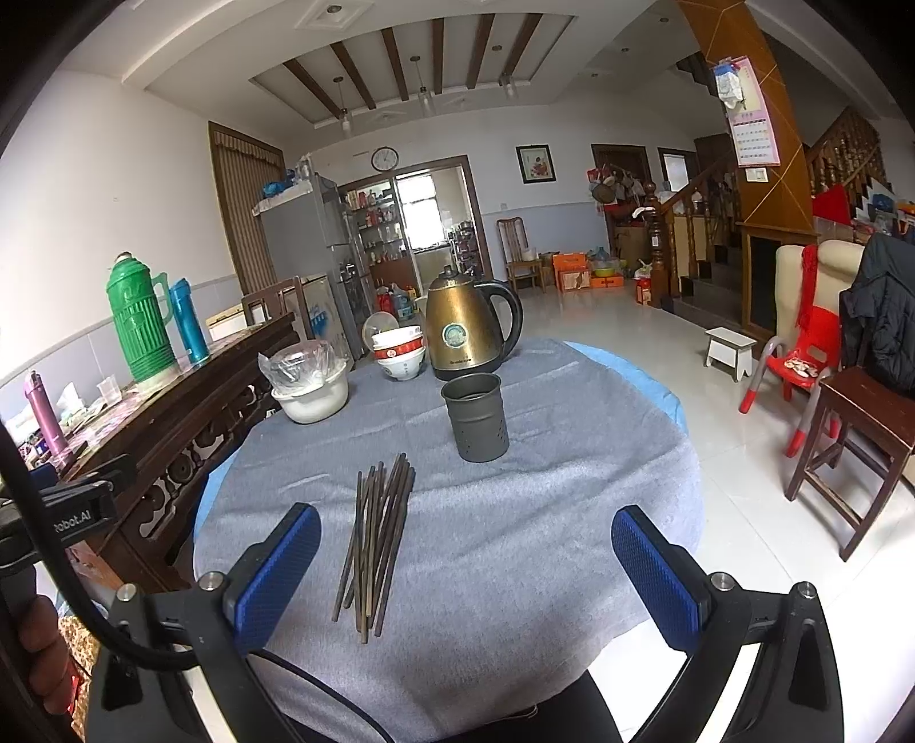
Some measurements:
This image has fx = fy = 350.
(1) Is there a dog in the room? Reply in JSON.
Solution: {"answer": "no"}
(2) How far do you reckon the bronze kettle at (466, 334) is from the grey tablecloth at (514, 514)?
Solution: Estimated: 413 mm.
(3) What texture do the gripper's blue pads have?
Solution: Fine raised ridges
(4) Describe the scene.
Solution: A round table with a cloth over it stands in a large tiled room, holding a bundle of chopsticks, an empty holder, a kettle and some bowls. Two gripper jaws with blue pads reach in from the bottom. Behind are a fridge, a doorway, a staircase and several chairs.
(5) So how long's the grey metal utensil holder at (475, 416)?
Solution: It's 125 mm long.
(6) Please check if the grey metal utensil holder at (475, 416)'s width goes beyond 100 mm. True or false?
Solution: false
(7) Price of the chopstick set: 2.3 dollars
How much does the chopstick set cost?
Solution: The chopstick set costs 2.3 dollars.
